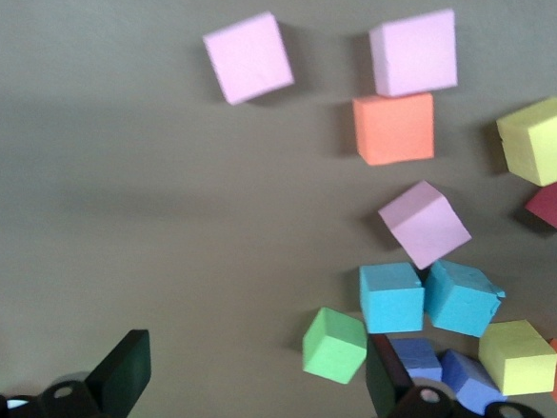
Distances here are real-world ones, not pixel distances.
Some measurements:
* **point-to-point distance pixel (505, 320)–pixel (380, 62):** 0.380 m
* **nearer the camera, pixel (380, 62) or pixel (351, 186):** Pixel (380, 62)
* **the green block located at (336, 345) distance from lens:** 0.442 m
